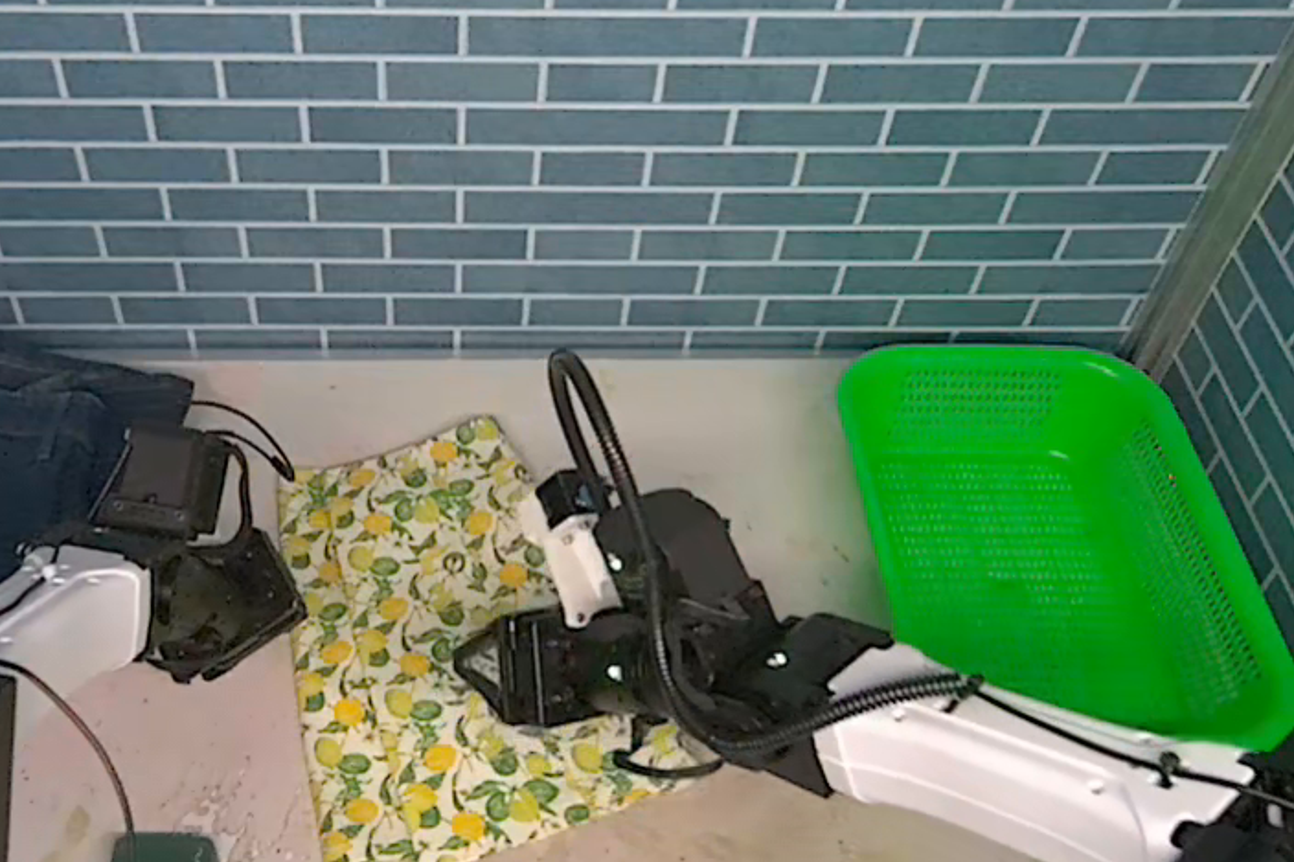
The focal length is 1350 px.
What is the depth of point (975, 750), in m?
0.568
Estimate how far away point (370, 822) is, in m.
0.940
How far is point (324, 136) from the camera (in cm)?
110.5
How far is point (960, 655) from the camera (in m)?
1.061
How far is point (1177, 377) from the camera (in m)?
1.251
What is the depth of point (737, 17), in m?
1.014
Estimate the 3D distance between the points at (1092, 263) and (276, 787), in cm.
84.5
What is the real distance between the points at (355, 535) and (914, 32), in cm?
58.0
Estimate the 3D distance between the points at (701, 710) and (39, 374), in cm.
68.4
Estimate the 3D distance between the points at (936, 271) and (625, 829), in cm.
59.4
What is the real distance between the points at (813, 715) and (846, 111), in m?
0.625
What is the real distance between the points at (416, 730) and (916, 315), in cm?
62.6
